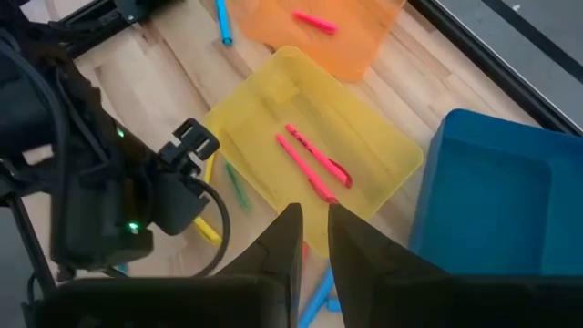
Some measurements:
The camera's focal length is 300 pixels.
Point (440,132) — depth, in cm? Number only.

39.5

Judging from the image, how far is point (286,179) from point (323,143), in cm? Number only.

8.1

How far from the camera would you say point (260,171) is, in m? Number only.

0.453

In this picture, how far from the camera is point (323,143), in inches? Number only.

18.0

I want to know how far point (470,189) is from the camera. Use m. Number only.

0.422

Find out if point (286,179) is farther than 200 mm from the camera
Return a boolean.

true

